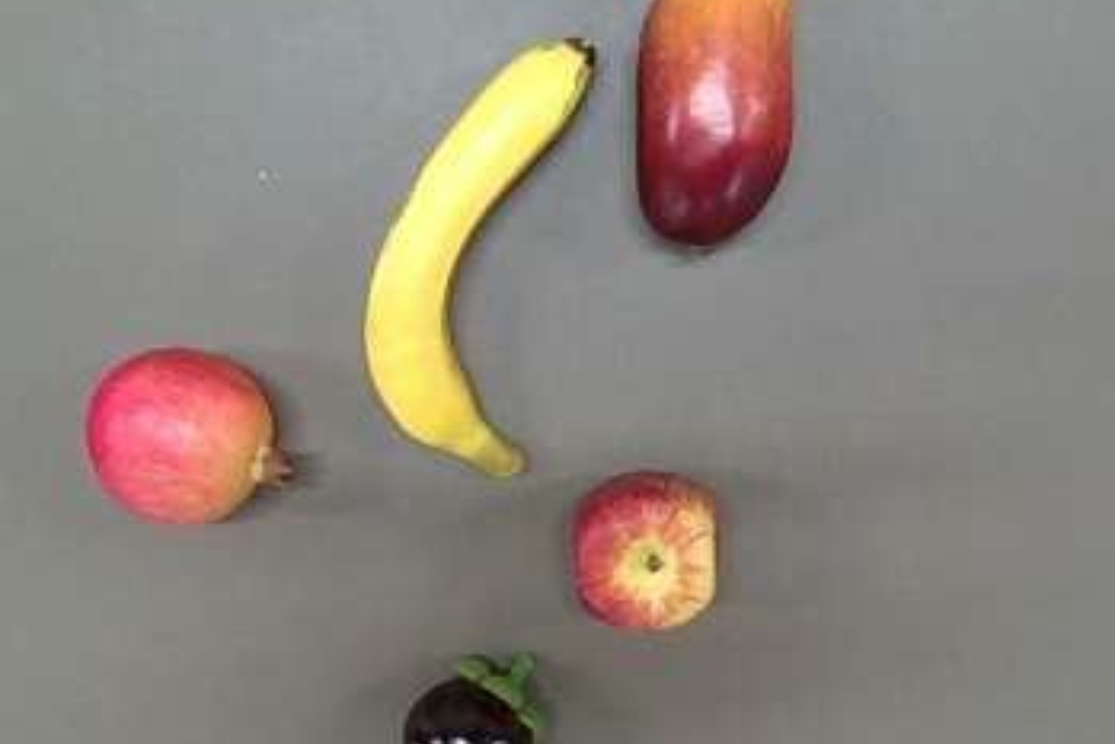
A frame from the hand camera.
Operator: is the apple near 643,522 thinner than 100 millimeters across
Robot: yep
